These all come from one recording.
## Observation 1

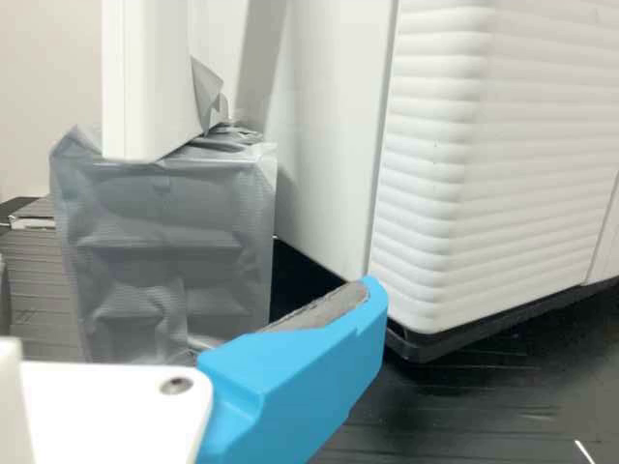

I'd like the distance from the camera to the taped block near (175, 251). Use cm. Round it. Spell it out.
nineteen centimetres
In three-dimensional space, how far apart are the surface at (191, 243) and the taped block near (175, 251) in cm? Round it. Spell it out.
one centimetre
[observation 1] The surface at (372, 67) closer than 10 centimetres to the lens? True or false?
false
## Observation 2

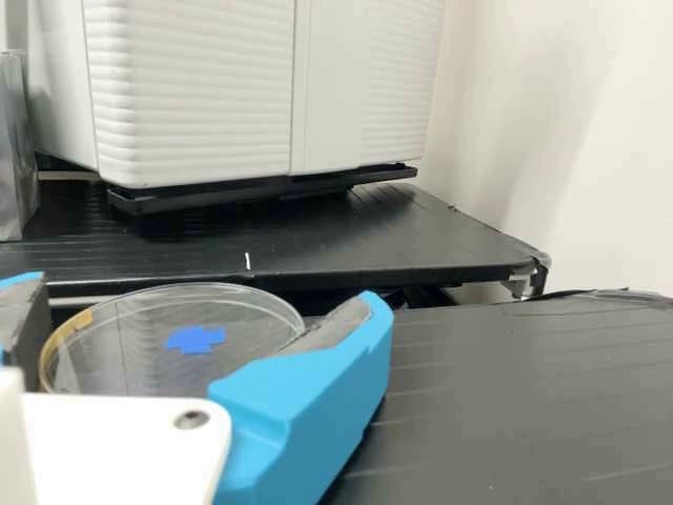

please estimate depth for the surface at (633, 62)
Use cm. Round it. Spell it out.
thirty-two centimetres
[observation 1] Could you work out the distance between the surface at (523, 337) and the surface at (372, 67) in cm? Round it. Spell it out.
eighteen centimetres
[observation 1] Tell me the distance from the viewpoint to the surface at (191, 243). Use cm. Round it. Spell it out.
nineteen centimetres
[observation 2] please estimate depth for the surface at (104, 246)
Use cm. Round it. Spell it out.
thirty centimetres
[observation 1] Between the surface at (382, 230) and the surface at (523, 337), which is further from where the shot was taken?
the surface at (523, 337)
